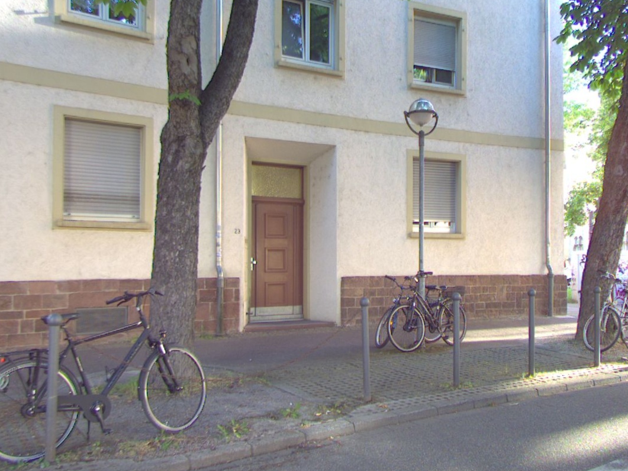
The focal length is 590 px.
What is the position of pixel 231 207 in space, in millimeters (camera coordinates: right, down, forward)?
(-1461, -475, 10453)

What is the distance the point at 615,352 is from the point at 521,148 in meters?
6.00

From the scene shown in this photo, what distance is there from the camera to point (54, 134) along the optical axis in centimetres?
896

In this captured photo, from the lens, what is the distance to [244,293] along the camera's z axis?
1051cm

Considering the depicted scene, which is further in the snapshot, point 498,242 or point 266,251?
point 498,242

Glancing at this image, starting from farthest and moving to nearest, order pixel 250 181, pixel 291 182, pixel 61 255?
pixel 291 182 → pixel 250 181 → pixel 61 255

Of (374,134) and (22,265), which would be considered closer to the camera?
(22,265)

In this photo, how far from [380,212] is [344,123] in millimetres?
1857

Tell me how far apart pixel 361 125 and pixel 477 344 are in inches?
190

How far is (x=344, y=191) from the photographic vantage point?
454 inches

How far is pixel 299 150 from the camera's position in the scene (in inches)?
451

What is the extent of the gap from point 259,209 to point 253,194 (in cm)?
32

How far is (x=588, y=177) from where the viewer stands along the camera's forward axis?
33.2m

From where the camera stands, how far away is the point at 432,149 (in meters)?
12.4

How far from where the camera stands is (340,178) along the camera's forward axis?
1151 cm

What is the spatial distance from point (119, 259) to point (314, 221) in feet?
13.0

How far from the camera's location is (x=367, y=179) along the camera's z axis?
464 inches

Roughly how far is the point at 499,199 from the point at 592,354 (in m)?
5.24

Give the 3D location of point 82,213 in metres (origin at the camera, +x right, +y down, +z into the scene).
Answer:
(-3.60, -0.33, 9.26)

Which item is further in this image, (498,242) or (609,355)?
(498,242)

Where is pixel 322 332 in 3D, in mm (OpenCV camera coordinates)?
(163, 1655, 10331)

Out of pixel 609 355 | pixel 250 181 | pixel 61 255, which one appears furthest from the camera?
pixel 250 181

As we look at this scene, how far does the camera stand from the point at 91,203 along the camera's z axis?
368 inches
